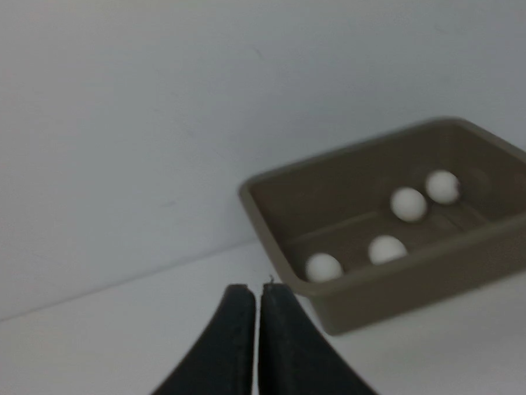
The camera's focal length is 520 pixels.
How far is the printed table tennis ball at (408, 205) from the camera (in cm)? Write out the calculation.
Real size ≈ 4.2 cm
Opposite edges: (408, 187), (408, 222)
Apparent size = 222 − 187 = 35 px
Depth = focal length × real size ÷ apparent size = 520 × 4.2 ÷ 35 = 62.4 cm
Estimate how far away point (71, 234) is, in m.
0.613
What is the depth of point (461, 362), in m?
0.481
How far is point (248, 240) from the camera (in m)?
0.673
